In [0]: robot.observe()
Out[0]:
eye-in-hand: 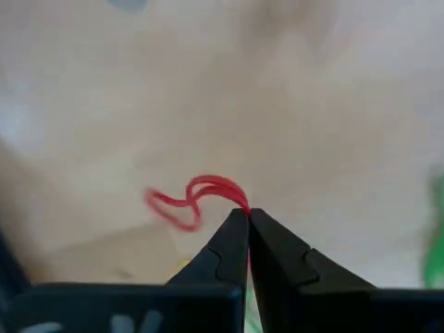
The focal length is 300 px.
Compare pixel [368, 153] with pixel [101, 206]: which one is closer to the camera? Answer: Pixel [368, 153].
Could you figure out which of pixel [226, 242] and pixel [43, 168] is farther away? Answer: Pixel [43, 168].
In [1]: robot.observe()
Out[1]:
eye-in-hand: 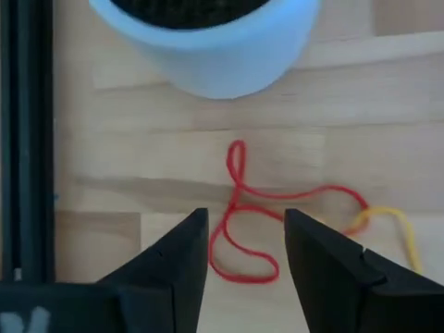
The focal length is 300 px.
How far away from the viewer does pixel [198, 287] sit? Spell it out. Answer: Eight centimetres.
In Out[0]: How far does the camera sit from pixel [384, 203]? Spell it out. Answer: Fifteen centimetres.
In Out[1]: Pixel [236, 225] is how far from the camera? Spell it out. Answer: Seventeen centimetres.
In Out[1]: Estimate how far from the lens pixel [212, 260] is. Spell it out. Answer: Seventeen centimetres.
